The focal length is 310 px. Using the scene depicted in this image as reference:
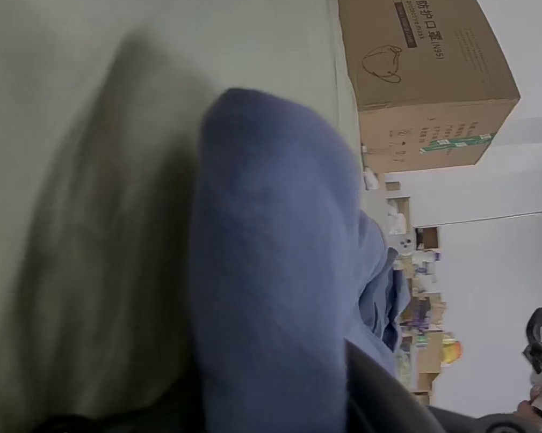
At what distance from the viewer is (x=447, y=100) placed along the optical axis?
684 mm

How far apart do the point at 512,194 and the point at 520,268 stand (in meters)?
0.785

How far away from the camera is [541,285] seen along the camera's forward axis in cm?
235.5

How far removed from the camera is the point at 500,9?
2.843ft

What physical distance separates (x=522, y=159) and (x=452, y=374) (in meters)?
2.260

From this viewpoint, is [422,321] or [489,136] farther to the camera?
[422,321]

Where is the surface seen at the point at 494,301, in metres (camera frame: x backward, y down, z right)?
(-2.532, 0.932, 2.280)

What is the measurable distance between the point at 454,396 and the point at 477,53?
329.1 cm

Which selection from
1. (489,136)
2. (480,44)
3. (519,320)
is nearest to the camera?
(480,44)

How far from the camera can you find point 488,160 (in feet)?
7.506

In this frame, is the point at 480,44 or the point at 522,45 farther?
the point at 522,45

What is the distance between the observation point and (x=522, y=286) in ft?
7.999

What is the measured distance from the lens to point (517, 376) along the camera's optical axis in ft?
7.459

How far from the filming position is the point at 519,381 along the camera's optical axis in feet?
7.395

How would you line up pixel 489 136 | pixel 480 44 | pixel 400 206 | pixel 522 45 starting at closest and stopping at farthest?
pixel 480 44 < pixel 489 136 < pixel 522 45 < pixel 400 206

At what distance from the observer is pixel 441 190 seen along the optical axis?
2796mm

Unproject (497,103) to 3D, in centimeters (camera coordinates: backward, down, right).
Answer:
(-65.1, -30.1, 62.7)

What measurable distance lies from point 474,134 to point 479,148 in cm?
14.3

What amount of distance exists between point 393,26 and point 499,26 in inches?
30.31

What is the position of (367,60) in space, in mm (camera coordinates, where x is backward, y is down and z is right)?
(-783, -454, 282)

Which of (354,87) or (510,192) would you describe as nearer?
(354,87)

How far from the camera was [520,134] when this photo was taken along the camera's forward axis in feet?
6.190

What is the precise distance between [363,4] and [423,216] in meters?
2.476
